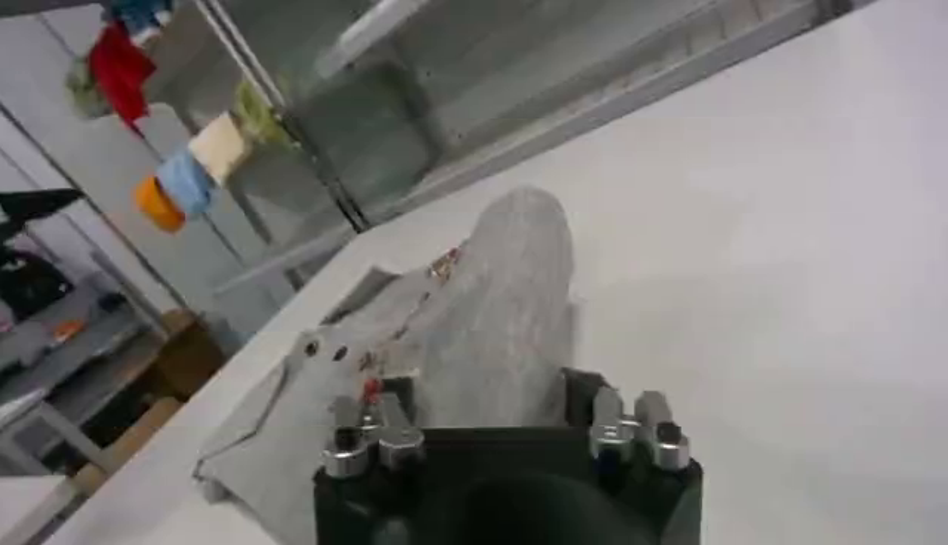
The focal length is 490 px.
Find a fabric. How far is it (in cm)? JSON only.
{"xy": [120, 65], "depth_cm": 132.7}
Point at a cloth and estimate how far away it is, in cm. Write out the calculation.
Position in the image: (185, 182)
Endpoints: (168, 160), (206, 208)
Apparent span = sqrt((206 - 168)^2 + (208 - 160)^2) = 61 px
Physical span ≈ 18.6 cm
Distance = focal length * physical span / apparent span = 490 * 18.6 / 61 = 149.4 cm
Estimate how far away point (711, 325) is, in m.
0.22
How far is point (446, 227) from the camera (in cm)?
60.9
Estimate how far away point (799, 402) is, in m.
0.17
